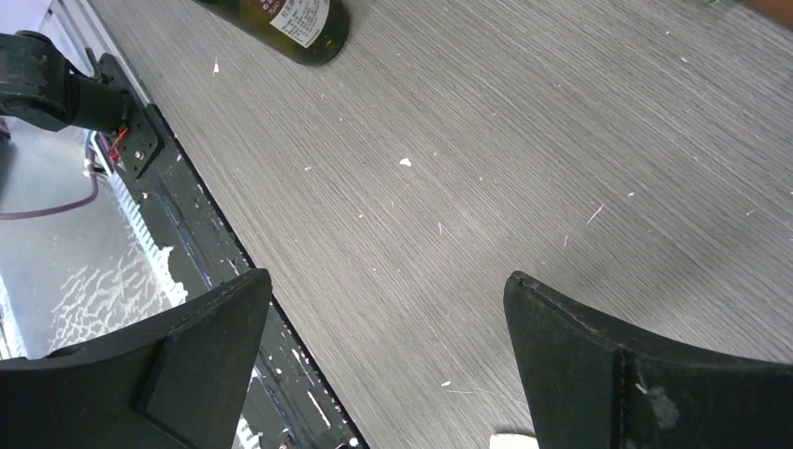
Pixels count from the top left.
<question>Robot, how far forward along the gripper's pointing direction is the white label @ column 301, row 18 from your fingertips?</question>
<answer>26.2 cm</answer>
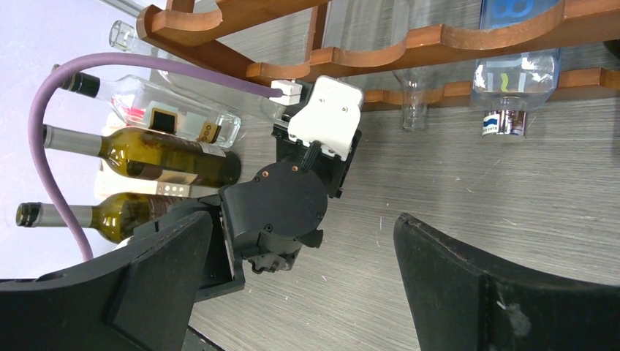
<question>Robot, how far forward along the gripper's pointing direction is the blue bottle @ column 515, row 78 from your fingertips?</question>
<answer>14.6 cm</answer>
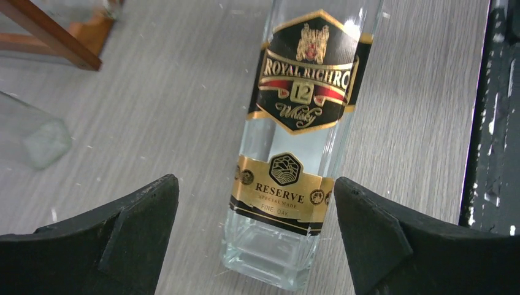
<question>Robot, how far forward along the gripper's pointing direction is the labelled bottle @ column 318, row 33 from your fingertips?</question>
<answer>6.8 cm</answer>
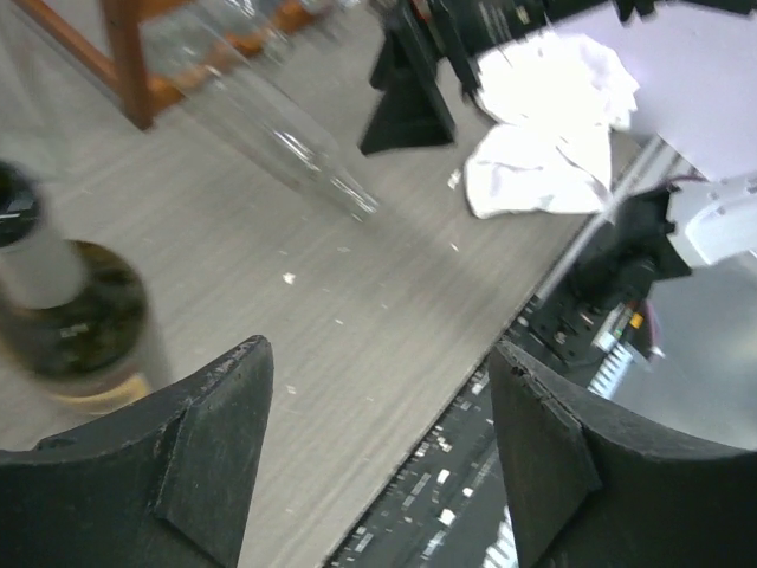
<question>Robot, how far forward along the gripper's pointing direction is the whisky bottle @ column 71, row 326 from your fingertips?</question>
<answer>4.9 cm</answer>
